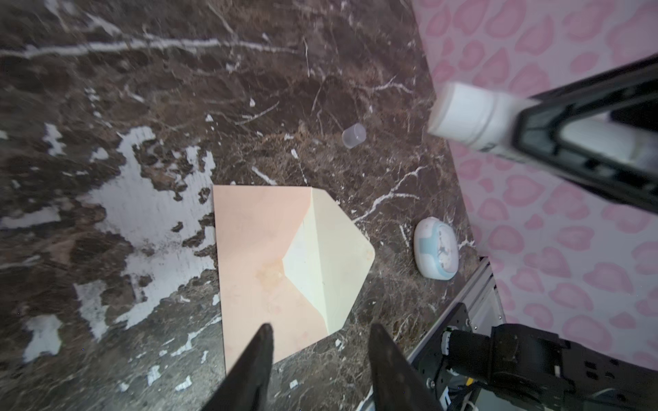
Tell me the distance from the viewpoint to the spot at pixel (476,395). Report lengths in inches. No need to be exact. Looks like 17 inches.
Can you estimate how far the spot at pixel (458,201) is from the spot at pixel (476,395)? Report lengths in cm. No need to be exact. They're about 36 centimeters apart.
